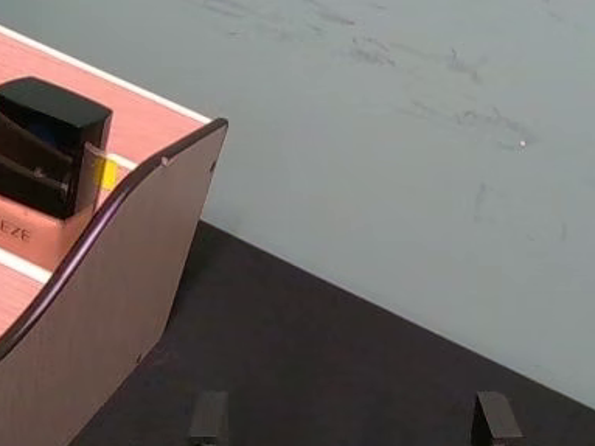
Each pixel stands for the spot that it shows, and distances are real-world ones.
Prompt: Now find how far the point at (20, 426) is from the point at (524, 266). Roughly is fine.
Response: 343 millimetres

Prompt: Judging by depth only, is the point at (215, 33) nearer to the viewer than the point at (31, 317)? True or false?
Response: false

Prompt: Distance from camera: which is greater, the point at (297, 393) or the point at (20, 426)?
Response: the point at (297, 393)

